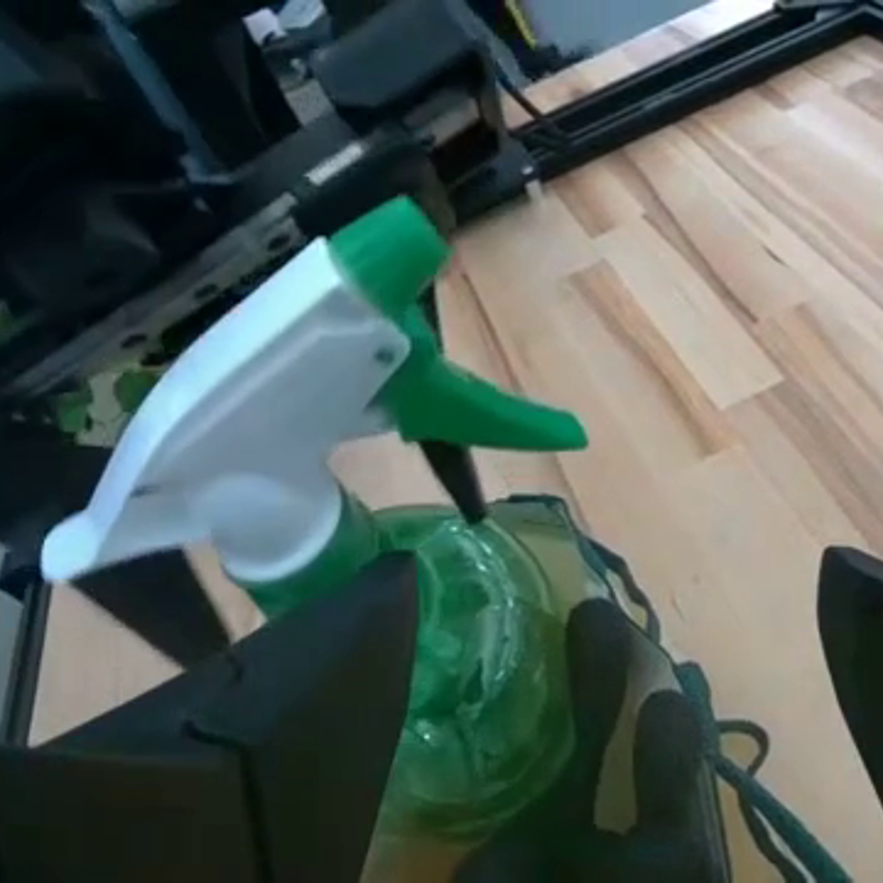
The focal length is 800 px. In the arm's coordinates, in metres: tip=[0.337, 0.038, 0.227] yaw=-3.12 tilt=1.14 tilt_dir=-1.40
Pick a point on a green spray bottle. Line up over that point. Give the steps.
Green spray bottle: at (317, 369)
Going straight down, the gripper lands: below the picture
Offset right in the picture ≈ -0.041 m
Offset up in the picture ≈ 0.034 m
Picture right, in the arm's axes = (cos(yaw), sin(yaw)) = (cos(-3.12), sin(-3.12)) = (-1.000, -0.022)
Picture up, in the arm's axes = (-sin(yaw), cos(yaw)) = (0.022, -1.000)
Move = offset right × picture right + offset up × picture up = -0.041 × (-1.000, -0.022) + 0.034 × (0.022, -1.000) = (0.042, -0.033) m
New position = tip + move = (0.337, 0.038) + (0.042, -0.033) = (0.379, 0.005) m
Length of the move = √(0.042² + (-0.033)²) = 0.053 m
Lined up before moving (within 0.02 m)? 0.053 ≥ 0.02, so no
